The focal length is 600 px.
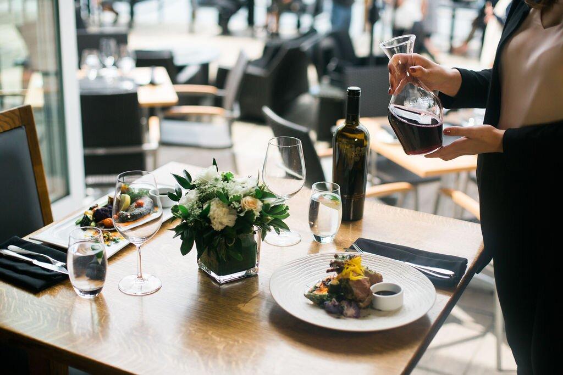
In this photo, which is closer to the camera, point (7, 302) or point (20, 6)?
point (7, 302)

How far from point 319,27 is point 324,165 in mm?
6651

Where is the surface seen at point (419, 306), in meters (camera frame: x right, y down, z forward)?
(0.27, 0.23, 1.18)

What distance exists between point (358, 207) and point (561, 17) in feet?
2.18

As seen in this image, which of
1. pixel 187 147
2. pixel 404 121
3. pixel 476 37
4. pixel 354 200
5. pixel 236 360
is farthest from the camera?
pixel 476 37

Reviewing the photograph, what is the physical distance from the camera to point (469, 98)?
63.8 inches

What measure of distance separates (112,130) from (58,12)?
2.17 feet

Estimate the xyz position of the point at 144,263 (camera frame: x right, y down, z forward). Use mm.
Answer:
(-313, 175, 1374)

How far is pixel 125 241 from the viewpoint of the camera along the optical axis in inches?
57.1

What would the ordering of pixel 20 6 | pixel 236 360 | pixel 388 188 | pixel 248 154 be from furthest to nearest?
pixel 248 154 → pixel 20 6 → pixel 388 188 → pixel 236 360

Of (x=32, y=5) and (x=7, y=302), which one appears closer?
(x=7, y=302)

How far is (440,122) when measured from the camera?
1.35 meters

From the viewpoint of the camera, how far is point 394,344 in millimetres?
1088

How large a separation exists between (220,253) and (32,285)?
392mm

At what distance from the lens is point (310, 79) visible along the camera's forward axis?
7.24m

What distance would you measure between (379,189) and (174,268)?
129 centimetres

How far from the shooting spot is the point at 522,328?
1.47 m

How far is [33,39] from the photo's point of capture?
9.98 ft

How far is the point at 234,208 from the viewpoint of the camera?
1.22 m

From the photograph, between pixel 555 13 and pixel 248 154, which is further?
pixel 248 154

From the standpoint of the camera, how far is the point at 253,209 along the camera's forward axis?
1.22 meters

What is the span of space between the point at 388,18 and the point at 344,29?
3.77 m

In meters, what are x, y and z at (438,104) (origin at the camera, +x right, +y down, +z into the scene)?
(0.35, -0.19, 1.34)
